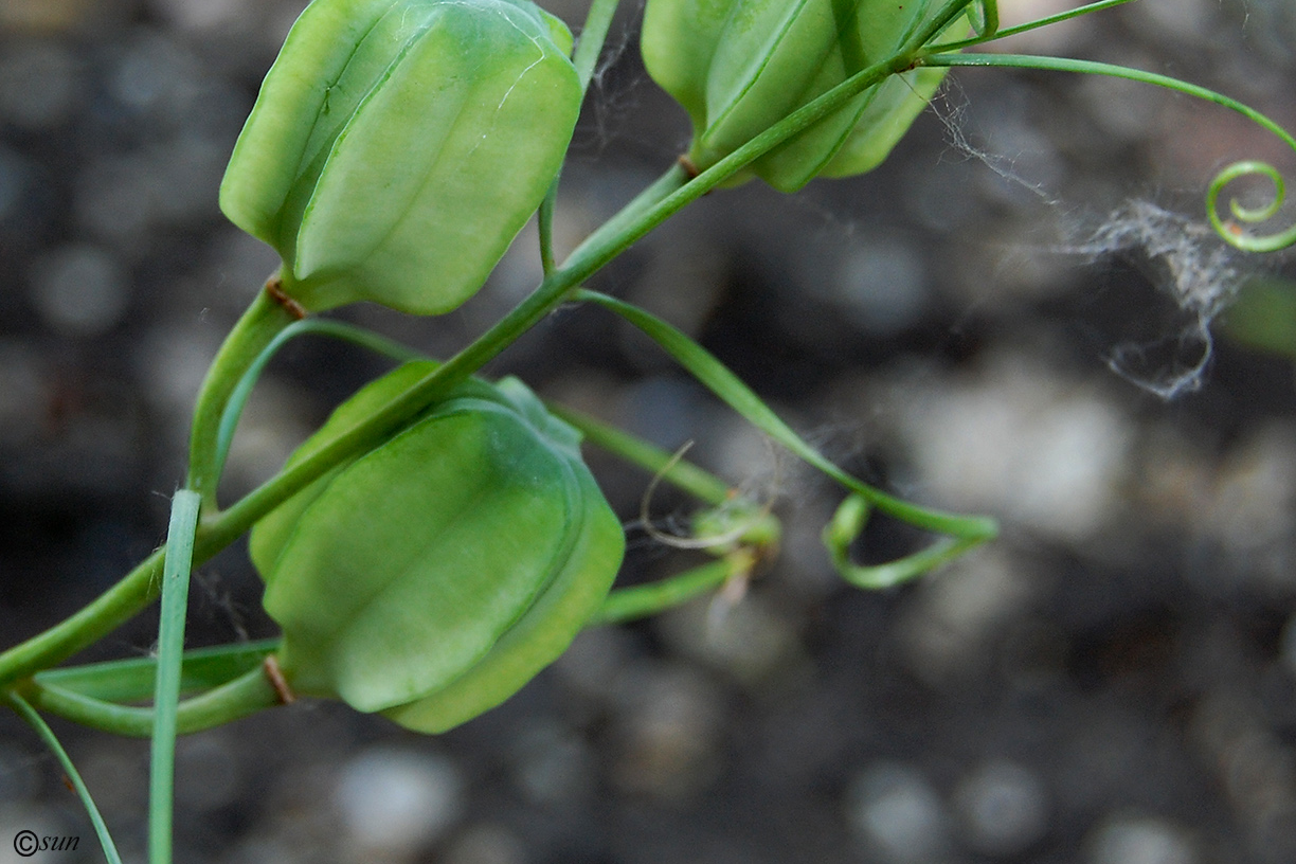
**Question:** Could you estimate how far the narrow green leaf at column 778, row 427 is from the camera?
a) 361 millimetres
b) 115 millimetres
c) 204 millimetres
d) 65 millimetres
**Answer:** b

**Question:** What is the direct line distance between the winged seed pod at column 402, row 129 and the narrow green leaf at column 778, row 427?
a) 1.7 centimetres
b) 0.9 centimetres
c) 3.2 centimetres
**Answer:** c

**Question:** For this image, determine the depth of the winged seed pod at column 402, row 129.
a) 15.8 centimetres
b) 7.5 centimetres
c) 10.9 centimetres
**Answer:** c

